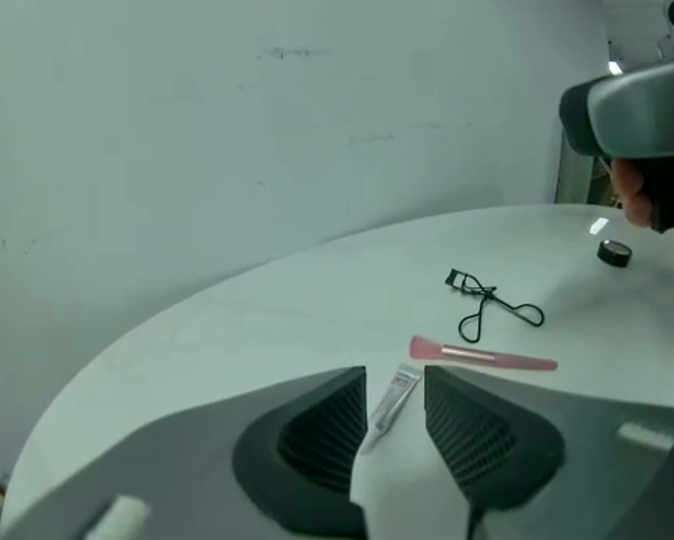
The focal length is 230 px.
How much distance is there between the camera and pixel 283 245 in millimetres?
382

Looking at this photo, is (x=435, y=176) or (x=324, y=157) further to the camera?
(x=435, y=176)

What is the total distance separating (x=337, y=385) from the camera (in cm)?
9.4

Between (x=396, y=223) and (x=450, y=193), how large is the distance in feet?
0.518

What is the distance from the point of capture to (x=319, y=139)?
32.6 cm

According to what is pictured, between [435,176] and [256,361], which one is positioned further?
[435,176]

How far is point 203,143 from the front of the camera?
11.07 inches

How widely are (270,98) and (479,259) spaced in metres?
0.371

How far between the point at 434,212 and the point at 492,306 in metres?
0.319

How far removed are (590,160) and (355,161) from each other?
0.891 m

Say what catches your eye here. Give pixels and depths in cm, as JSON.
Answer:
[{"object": "small tube", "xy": [393, 399], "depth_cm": 14.6}]

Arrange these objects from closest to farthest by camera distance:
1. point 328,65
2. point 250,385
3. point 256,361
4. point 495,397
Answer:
point 495,397 < point 250,385 < point 256,361 < point 328,65

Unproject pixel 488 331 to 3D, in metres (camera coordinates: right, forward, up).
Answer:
(0.129, 0.166, -0.057)

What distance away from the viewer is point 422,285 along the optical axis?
24.6 centimetres

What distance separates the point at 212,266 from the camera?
357mm

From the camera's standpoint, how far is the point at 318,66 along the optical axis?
0.275 meters

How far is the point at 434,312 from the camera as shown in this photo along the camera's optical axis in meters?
0.206

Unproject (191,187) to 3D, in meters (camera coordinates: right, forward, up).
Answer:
(-0.211, 0.300, 0.112)
